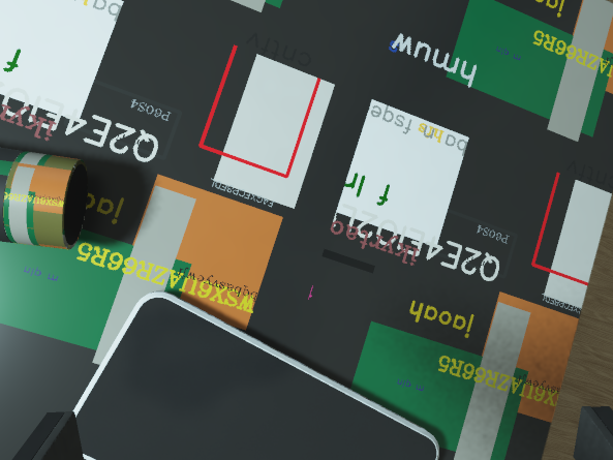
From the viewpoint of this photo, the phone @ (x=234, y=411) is 21 centimeters away.
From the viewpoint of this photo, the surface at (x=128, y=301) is 22 centimeters away.
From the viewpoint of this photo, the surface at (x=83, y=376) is 21 centimeters away.
